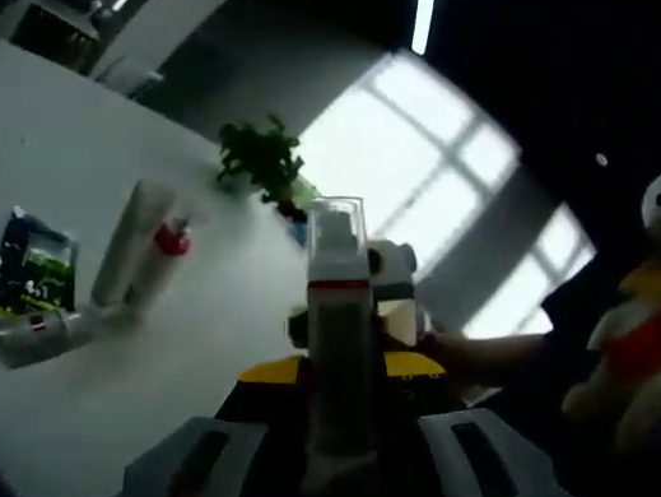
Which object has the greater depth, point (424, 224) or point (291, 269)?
Point (424, 224).

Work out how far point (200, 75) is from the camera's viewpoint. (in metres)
2.49 metres.

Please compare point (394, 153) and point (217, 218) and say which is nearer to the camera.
Should be point (217, 218).

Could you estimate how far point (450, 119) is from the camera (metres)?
I'd estimate 2.23 metres.

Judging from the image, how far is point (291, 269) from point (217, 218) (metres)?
About 0.29 metres, straight-line.

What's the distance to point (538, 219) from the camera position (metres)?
It's roughly 2.16 metres from the lens.

